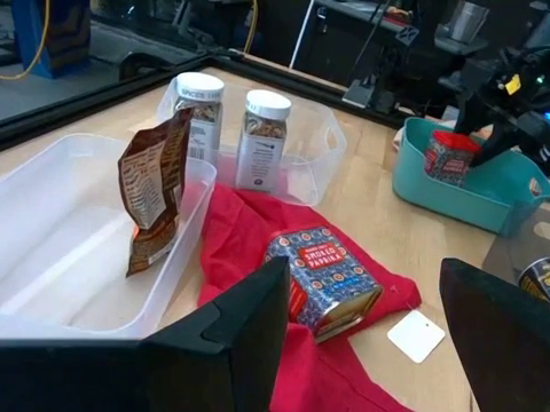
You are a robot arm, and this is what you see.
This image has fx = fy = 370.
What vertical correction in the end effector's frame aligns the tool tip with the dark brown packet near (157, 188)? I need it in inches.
1.0 in down
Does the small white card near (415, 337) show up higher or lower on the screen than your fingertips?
lower
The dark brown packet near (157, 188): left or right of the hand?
left
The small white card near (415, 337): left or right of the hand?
right
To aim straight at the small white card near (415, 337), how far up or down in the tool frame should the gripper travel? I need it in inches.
6.2 in down
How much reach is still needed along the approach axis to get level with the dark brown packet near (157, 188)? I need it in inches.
6.7 in
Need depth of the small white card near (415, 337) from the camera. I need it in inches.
12.6 in
